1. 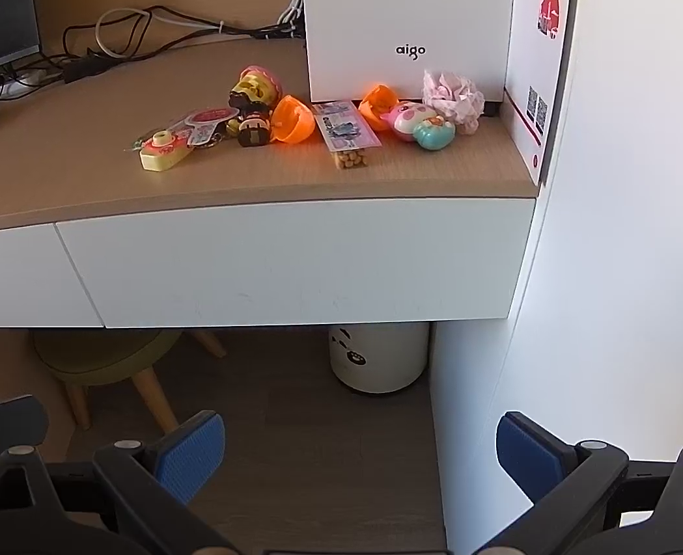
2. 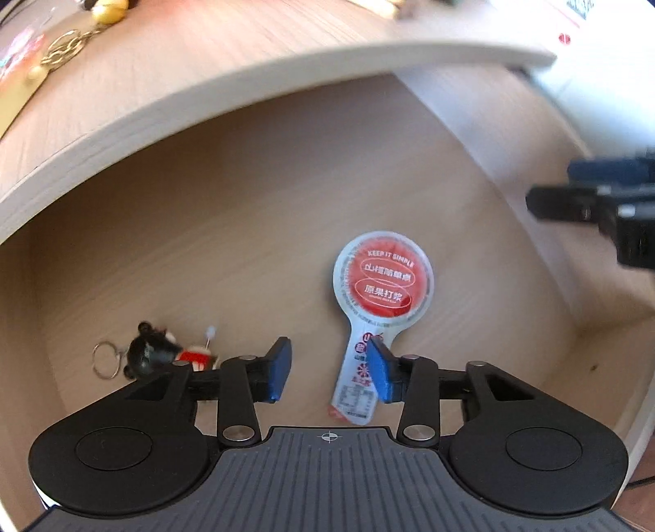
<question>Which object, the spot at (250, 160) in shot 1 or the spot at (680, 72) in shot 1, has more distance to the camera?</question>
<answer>spot at (250, 160) in shot 1</answer>
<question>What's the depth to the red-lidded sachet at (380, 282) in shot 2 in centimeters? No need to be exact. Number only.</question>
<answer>15</answer>
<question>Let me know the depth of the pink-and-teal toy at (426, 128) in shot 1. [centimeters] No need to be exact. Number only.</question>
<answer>43</answer>
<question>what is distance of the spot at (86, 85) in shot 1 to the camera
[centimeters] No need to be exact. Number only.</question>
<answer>75</answer>
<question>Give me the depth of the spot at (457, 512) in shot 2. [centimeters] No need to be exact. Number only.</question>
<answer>4</answer>
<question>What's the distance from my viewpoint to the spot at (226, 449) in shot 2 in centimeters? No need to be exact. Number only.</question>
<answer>6</answer>
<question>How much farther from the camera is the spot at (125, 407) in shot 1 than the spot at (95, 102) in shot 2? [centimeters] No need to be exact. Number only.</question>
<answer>111</answer>
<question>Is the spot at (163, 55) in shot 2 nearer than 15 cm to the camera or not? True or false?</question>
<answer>True</answer>
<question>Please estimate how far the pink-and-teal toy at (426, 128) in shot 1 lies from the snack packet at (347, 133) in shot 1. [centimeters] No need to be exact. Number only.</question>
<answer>7</answer>
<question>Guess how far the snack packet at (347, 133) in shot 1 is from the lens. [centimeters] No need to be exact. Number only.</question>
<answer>44</answer>
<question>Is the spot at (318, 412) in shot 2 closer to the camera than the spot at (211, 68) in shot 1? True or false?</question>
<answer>True</answer>
